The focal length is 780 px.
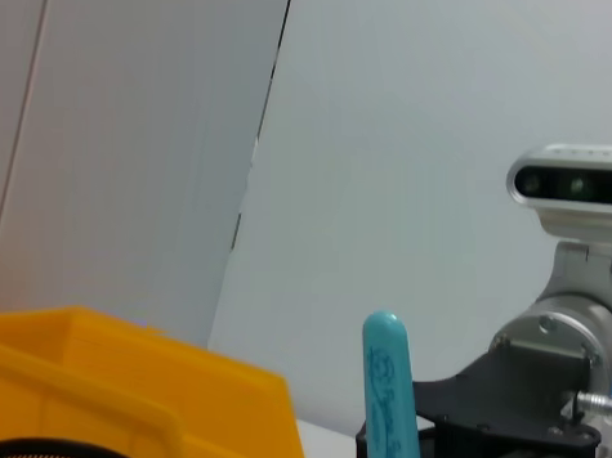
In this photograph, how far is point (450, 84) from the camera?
866 mm

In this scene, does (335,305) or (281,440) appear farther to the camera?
(335,305)

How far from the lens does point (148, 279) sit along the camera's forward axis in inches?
30.54

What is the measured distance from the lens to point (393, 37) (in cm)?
88.8

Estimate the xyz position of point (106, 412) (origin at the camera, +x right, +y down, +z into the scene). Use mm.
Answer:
(-110, 101, 434)

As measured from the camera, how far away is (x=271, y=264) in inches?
36.35

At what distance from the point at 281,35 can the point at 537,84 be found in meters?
0.300

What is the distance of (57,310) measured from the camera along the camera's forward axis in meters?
0.588

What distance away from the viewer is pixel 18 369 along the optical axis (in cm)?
45.8

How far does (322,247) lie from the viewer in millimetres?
905

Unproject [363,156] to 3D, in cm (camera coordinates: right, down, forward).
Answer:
(6.6, -8.3, 89.4)

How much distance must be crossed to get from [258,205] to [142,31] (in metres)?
0.312

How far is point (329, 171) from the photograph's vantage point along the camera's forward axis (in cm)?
90.6

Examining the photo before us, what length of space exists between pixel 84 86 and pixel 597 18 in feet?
1.734

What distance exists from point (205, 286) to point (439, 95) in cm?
34.1

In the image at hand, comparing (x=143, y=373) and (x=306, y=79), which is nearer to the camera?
(x=143, y=373)
